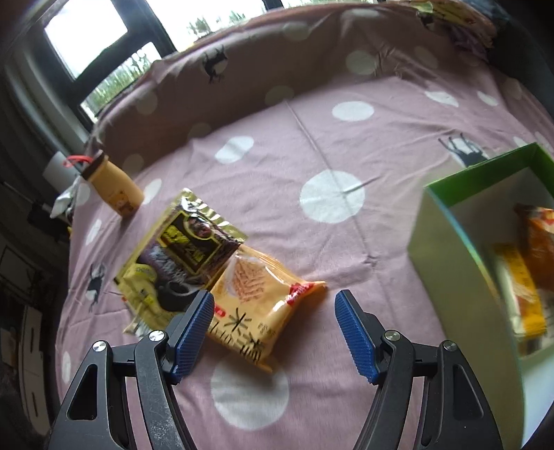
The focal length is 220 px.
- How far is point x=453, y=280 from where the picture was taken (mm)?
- 90 millimetres.
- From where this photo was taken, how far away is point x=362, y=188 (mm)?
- 206 millimetres.
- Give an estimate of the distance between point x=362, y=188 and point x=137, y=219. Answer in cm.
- 35.9 centimetres.
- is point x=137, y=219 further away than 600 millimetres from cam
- No.
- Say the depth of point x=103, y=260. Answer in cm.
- 29.7 centimetres.
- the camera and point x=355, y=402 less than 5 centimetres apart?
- No.
